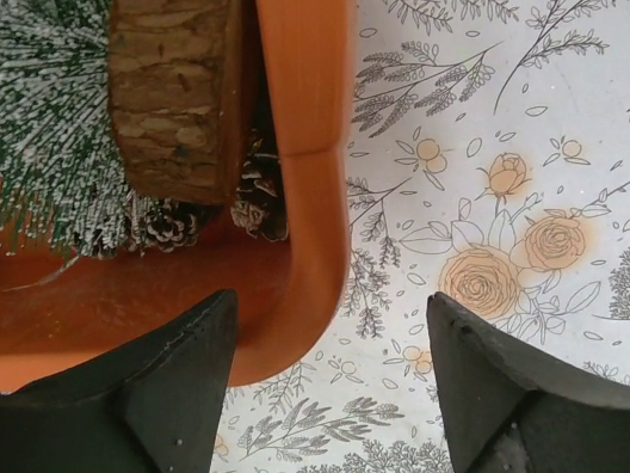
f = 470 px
point x=445, y=256 depth estimate ... 22.9 cm.
viewer distance to point x=409, y=226 ... 23.1 cm.
range to point x=402, y=407 ... 25.5 cm.
depth to point x=458, y=38 ... 20.5 cm.
straight-line distance point x=345, y=226 to point x=149, y=165 ... 6.2 cm.
